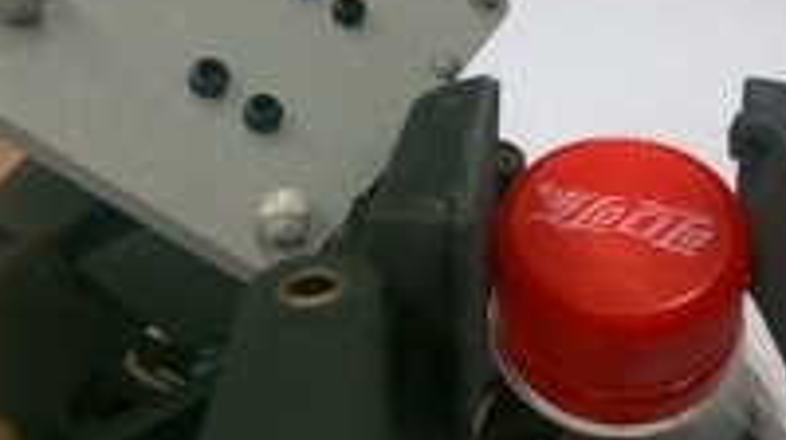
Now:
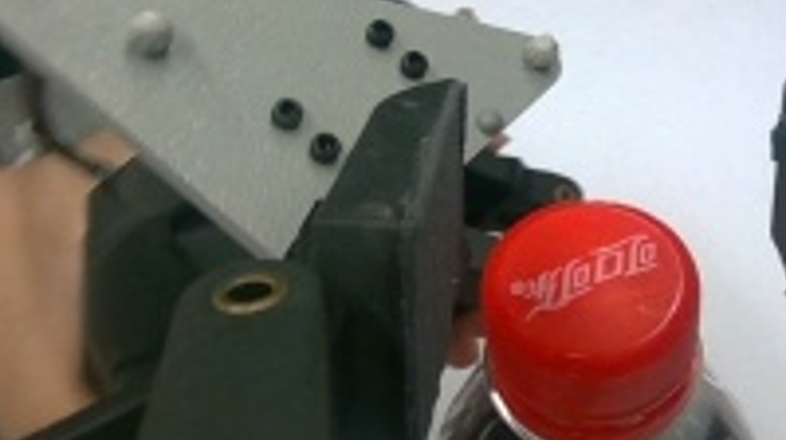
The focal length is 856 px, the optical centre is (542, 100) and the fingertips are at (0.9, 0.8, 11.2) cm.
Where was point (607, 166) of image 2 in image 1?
[526, 132]
